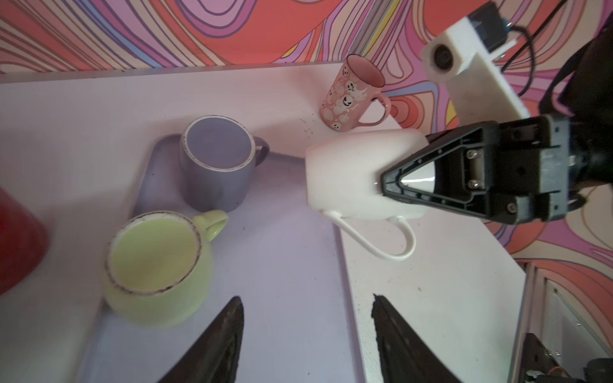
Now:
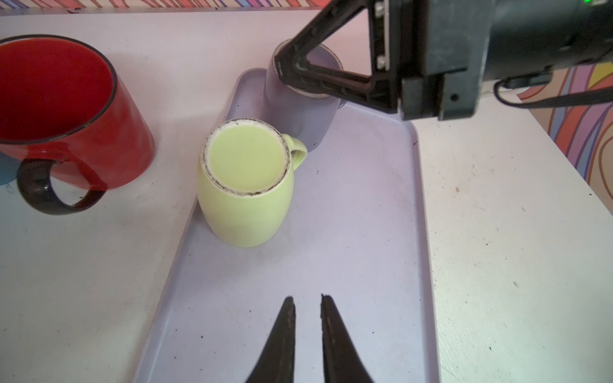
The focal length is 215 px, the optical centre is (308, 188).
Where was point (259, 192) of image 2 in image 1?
[170, 287]
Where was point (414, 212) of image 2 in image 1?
[335, 247]
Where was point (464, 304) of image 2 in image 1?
hidden
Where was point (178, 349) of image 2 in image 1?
out of view
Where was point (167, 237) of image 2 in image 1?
[69, 343]
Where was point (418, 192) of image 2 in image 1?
[337, 229]
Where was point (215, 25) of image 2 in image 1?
[121, 91]
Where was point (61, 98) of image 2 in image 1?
out of view
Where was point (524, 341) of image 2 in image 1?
[430, 336]
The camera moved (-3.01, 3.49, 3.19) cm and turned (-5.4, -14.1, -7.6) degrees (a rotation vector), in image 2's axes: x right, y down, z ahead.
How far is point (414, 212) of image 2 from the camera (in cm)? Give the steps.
Match in image 1: (335, 247)
Lens distortion: small
Corrected for the turn = (335, 247) rotated by (5.4, 14.1, 7.6) degrees = (383, 235)
Disparity in x = 383 − 414 = -31 px
Pixels from centre = 383 − 308 = 75 px
Depth = (focal length × move right − pixels from centre × move ahead) / disparity = (215 × (-3.01) − 75 × 3.19) / (-31) = (-647.15 − 239.25) / (-31) = -886.4 / (-31) = 28.6 cm
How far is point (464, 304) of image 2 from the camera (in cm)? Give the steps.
Match in image 1: hidden, so can't triangulate
Estimated depth ≈ 26.0 cm
